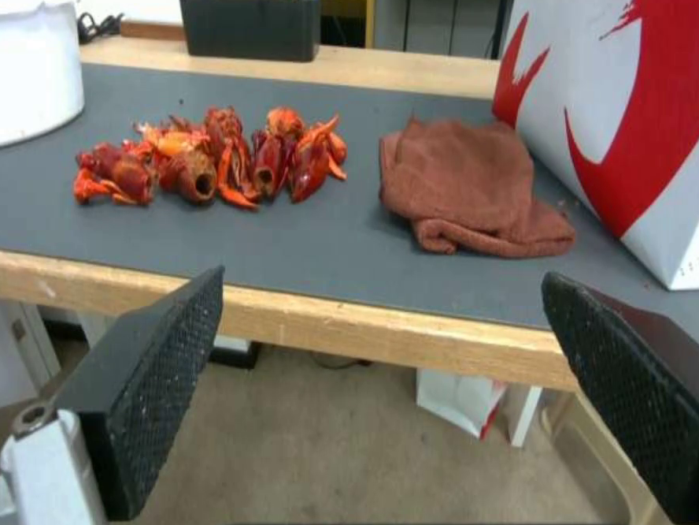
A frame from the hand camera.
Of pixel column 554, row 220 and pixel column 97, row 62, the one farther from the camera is pixel column 97, row 62.
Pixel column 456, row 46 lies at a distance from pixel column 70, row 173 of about two hundred sixty-nine centimetres.
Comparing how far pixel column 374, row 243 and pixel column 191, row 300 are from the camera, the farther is pixel column 374, row 243.
